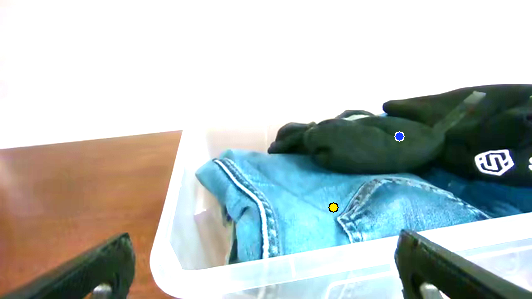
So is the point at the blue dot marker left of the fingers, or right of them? right
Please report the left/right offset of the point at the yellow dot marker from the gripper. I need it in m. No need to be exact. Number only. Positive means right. +0.05
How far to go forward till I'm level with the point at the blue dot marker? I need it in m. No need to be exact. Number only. 0.16
